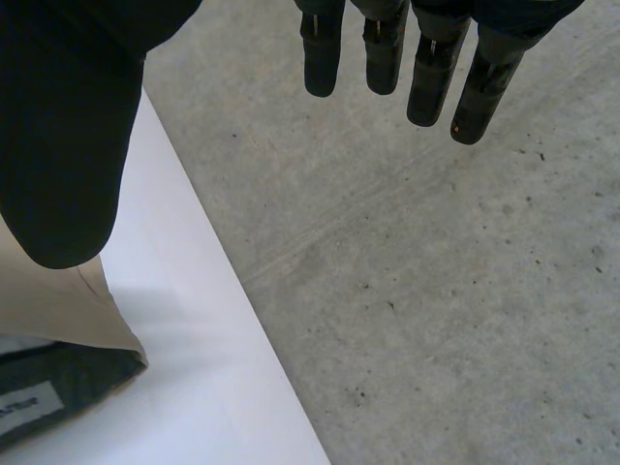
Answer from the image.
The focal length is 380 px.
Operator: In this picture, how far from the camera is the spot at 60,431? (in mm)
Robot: 200 mm.
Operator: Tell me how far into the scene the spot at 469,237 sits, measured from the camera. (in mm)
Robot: 481 mm.
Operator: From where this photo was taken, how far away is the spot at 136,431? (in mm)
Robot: 244 mm.
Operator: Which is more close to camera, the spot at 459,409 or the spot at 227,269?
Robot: The spot at 459,409.
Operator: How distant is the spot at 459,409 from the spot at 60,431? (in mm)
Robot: 412 mm.
